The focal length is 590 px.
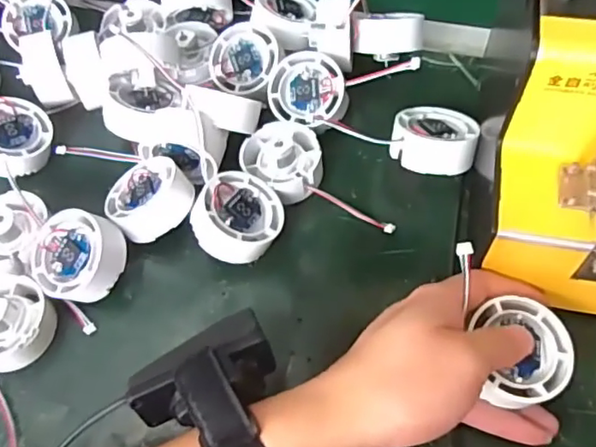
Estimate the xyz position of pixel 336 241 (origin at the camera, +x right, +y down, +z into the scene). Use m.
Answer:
(0.024, 0.011, 0.380)

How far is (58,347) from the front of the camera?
1.173 feet

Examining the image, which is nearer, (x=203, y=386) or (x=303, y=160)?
(x=203, y=386)

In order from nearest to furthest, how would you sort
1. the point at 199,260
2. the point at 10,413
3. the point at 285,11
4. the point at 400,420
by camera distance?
1. the point at 400,420
2. the point at 10,413
3. the point at 199,260
4. the point at 285,11

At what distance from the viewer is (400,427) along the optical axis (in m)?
0.249

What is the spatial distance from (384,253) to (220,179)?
11.3 cm

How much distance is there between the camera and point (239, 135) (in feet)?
1.329

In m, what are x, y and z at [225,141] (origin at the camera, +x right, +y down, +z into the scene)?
(-0.050, -0.056, 0.404)

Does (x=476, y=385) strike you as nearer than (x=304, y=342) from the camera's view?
Yes

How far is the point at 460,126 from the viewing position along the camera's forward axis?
38.9 centimetres

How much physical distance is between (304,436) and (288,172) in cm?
19.4

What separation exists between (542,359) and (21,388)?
0.964ft

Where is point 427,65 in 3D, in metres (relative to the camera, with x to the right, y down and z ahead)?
(0.100, -0.121, 0.456)

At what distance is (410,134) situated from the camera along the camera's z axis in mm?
378

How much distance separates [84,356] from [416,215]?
227mm

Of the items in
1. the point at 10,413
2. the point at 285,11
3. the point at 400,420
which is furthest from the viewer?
the point at 285,11

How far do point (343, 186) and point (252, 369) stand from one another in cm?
16.4

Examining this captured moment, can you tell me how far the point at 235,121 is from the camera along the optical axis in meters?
0.394

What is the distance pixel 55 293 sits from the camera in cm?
34.7

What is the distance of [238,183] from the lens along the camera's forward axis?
1.232 ft

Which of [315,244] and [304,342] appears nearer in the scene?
[304,342]

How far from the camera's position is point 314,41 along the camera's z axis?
434 mm

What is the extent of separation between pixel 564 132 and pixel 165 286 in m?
0.250
